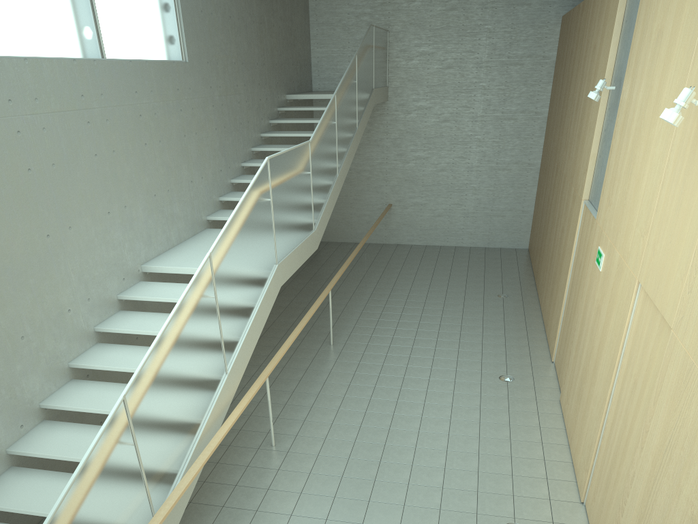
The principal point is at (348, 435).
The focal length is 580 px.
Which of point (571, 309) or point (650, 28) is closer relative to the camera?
point (650, 28)

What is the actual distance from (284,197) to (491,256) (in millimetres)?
7219

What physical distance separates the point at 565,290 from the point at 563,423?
188 cm

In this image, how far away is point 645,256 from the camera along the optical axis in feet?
13.1

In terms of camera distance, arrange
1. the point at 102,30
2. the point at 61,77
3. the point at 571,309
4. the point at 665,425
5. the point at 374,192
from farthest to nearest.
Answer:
the point at 374,192
the point at 571,309
the point at 102,30
the point at 61,77
the point at 665,425

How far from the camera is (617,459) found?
14.2 ft

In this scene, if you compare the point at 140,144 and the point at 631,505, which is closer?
the point at 631,505

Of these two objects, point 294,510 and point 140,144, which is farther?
point 140,144

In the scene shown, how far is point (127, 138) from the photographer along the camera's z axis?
585 centimetres

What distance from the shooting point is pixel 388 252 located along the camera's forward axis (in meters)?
12.5

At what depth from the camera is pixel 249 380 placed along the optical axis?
742 centimetres

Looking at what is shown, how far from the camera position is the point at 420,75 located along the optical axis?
11.3 meters

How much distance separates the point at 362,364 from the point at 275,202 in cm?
258

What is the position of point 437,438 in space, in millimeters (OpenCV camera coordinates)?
(950, 30, 6185)

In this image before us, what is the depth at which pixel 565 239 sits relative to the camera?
758 centimetres

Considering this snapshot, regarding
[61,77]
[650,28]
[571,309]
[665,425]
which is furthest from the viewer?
[571,309]

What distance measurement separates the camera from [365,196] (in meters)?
12.7

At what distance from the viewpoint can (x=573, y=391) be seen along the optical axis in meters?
6.06

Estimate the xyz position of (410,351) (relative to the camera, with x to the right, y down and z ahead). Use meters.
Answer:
(0.85, -1.17, 8.10)

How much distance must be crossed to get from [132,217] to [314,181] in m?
2.27

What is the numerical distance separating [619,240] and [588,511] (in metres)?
2.28

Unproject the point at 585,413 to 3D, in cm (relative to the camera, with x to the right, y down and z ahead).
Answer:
(220, -20, 540)

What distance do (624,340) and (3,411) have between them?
4859mm
